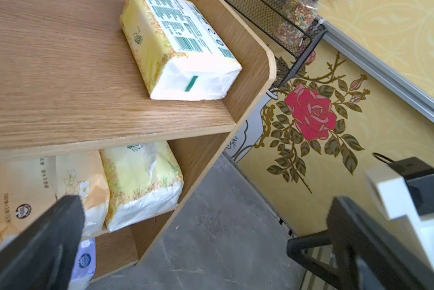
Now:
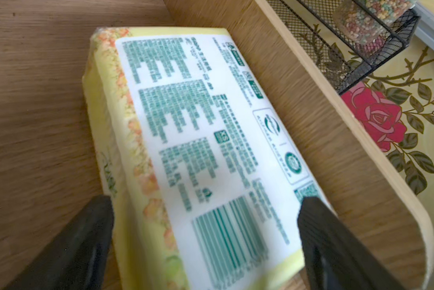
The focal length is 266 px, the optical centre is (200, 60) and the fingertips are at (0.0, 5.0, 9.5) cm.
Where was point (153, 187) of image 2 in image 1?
[159, 27]
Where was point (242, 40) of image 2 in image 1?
[200, 6]
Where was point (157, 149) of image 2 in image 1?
[159, 19]
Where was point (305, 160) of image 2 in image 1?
[226, 45]
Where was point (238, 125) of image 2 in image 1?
[194, 24]
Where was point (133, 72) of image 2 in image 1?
[149, 0]
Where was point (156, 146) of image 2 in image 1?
[159, 19]
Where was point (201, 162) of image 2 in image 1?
[177, 27]
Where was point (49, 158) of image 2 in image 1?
[106, 42]
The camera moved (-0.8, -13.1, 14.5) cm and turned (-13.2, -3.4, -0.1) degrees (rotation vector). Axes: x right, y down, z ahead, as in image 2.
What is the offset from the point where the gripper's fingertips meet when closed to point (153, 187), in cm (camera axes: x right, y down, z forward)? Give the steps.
Match in image 1: (159, 27)
Lens distortion: small
Without the rotation = (159, 27) rotated by (13.2, 3.4, 0.1) degrees = (173, -38)
Parallax in y = -38 − 187 = -225 px
Pixels from centre = -38 − 60 = -98 px
Depth = (focal length × move down − pixels from centre × move ahead) / parallax = (266 × (-13.1) − (-98) × 14.5) / (-225) = (-3484.6 − (-1421)) / (-225) = -2063.6 / (-225) = 9.2 cm
Right of the camera ≈ -1.6 cm
Down from the camera ≈ 4.1 cm
From the fingertips = (right, down, depth) − fingertips = (-1.6, 4.1, 9.2) − (0.0, 5.0, 9.5) = (-1.6, -0.9, -0.3) cm
Would closing now pinch that exact spot? maybe
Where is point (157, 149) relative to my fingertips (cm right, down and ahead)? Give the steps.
Match in image 1: (159, 19)
Lens distortion: small
Without the rotation = (159, 19) rotated by (13.2, 3.4, 0.1) degrees = (173, -47)
Parallax in y = -47 − 149 = -196 px
Pixels from centre = -47 − 60 = -107 px
Depth = (focal length × move down − pixels from centre × move ahead) / parallax = (266 × (-13.1) − (-107) × 14.5) / (-196) = (-3484.6 − (-1551.5)) / (-196) = -1933.1 / (-196) = 9.9 cm
Right of the camera ≈ -1.6 cm
Down from the camera ≈ 3.1 cm
From the fingertips = (right, down, depth) − fingertips = (-1.6, 3.1, 9.9) − (0.0, 5.0, 9.5) = (-1.6, -1.9, 0.4) cm
Would closing now pinch that exact spot? maybe
